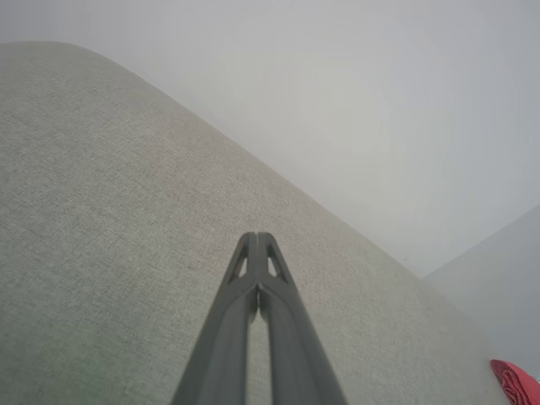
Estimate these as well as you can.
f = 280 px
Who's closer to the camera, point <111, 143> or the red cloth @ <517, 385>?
point <111, 143>
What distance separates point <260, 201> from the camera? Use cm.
about 36.3 cm
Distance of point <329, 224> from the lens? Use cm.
about 45.7 cm
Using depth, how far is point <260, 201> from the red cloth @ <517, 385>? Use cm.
about 54.7 cm
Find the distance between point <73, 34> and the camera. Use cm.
about 56.1 cm
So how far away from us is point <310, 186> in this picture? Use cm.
about 70.7 cm
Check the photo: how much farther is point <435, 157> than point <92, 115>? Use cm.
about 36.4 cm
